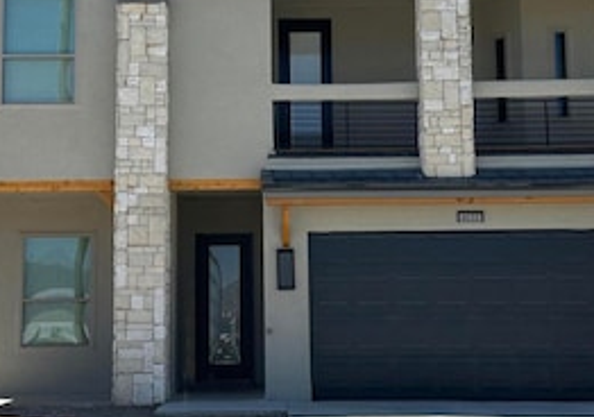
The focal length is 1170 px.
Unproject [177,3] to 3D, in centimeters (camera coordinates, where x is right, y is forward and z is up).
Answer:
(-179, 1751, 309)

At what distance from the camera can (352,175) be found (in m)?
17.1

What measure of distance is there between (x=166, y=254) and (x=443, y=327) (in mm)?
4129

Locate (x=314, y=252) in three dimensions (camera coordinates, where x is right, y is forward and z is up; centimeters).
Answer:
(25, 1713, -63)

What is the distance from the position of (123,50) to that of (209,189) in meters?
2.39

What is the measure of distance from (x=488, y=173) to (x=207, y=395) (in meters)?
5.37

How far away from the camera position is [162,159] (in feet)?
56.0

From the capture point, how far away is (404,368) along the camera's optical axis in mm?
17032

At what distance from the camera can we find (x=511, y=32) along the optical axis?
18.9 meters

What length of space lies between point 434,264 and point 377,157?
1759 mm

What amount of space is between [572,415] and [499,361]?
1.83 meters

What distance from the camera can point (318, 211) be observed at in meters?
17.1

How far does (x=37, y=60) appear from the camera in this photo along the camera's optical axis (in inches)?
688

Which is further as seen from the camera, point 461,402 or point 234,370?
point 234,370

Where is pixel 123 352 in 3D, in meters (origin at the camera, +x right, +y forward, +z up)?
(-2.47, 17.00, -2.04)

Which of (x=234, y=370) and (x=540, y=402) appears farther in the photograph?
(x=234, y=370)

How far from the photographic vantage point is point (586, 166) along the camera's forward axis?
1724 cm

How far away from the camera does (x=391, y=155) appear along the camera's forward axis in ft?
56.8

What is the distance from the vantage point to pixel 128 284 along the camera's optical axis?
1702 centimetres

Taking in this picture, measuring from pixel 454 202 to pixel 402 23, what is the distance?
412 centimetres
